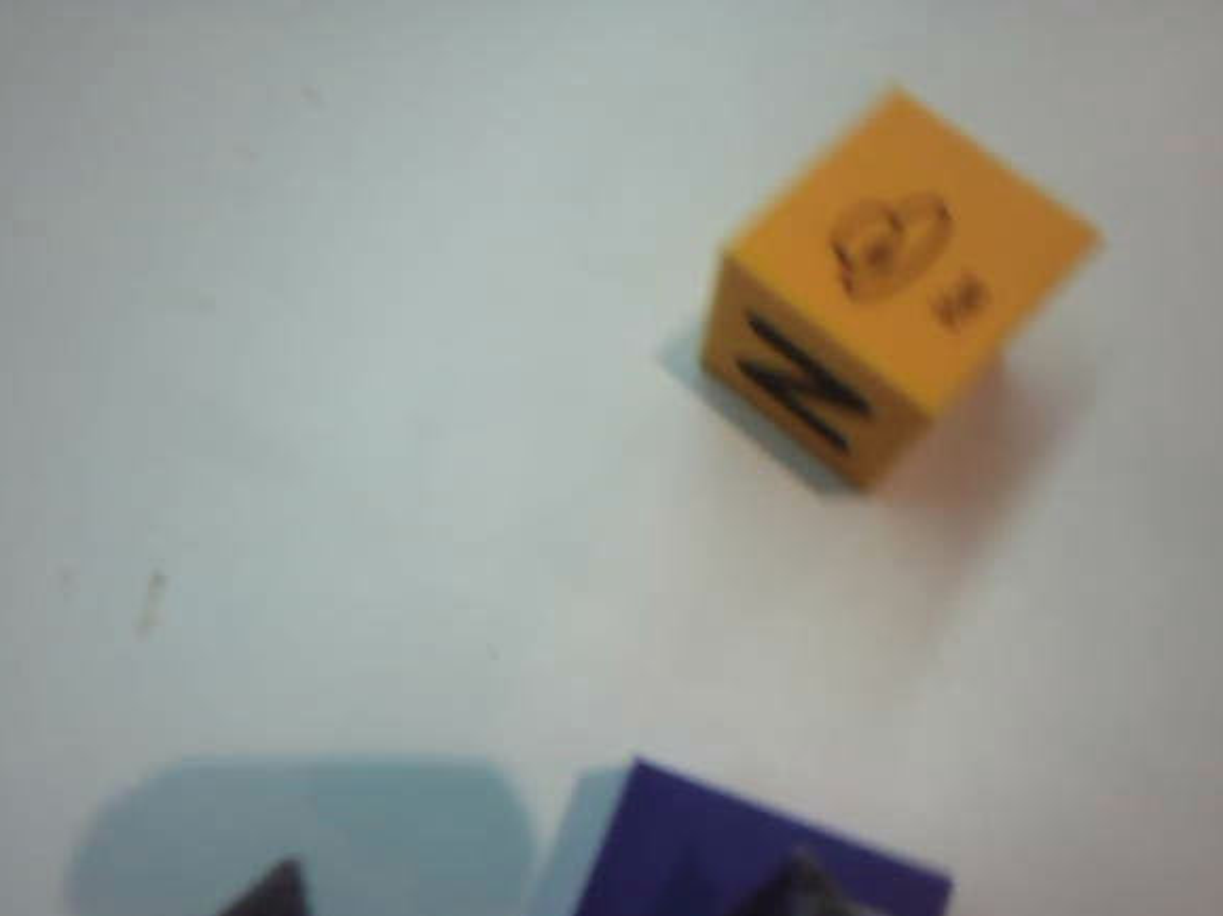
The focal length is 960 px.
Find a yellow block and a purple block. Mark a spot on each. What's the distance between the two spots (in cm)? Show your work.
Yellow block: at (883, 280), depth ≈ 17.1 cm
Purple block: at (690, 847), depth ≈ 14.2 cm
Gap across the image ≈ 9.8 cm
Depth gap = 17.1 − 14.2 = 2.9 cm
Straight-line distance = √(gap across the image² + depth gap²) = √(9.8² + 2.9²) = 10.2 cm
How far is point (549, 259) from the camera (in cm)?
22.7
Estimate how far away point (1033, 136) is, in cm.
24.1
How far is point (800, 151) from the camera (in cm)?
23.8
